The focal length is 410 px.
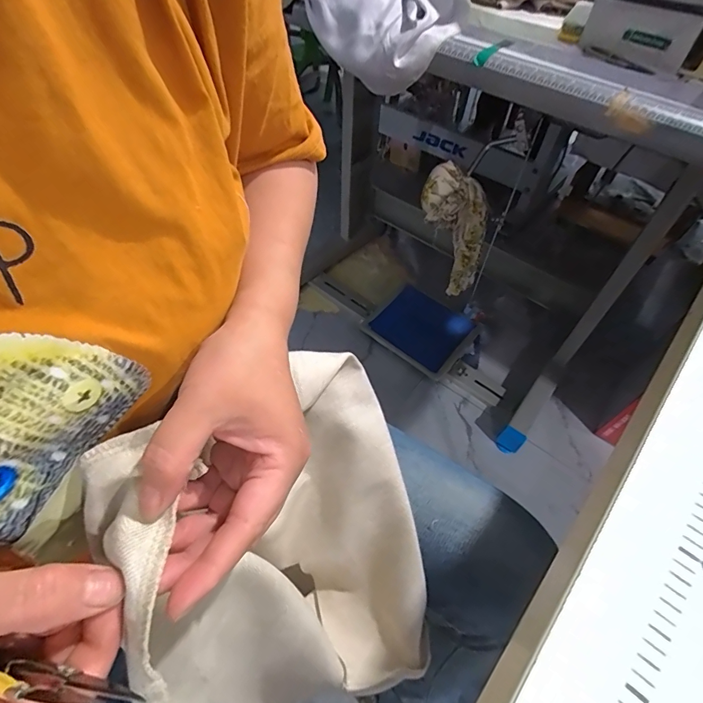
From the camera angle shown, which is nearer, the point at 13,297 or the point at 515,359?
the point at 13,297

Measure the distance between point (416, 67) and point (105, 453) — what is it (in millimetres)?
659

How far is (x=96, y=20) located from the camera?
5.92 inches

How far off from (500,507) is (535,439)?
80.6 centimetres

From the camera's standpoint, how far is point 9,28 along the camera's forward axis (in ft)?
0.43

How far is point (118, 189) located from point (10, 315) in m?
0.07

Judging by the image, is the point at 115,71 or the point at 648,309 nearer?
the point at 115,71

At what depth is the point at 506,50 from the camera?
22.06 inches

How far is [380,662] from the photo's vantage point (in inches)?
12.83

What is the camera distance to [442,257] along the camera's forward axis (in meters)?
1.38

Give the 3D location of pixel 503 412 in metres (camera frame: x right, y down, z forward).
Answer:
(0.401, 0.161, 1.077)

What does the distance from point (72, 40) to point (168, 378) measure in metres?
0.14

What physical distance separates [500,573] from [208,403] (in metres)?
0.28

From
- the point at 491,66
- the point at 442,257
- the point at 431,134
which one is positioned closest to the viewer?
the point at 491,66

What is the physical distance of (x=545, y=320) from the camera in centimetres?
135.4

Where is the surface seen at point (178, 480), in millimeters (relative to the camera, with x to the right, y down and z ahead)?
(-75, 56, 179)

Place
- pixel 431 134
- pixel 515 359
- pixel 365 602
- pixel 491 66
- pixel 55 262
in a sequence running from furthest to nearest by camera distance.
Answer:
pixel 431 134 > pixel 515 359 > pixel 491 66 > pixel 365 602 > pixel 55 262

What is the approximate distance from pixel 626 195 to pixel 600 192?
0.378 ft

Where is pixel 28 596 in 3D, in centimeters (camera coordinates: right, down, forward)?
(-11.6, 8.8, 14.7)

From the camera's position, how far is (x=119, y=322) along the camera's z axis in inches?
7.18

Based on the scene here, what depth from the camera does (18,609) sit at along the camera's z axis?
14.4 cm

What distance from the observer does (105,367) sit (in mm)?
180

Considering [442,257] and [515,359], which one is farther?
[442,257]
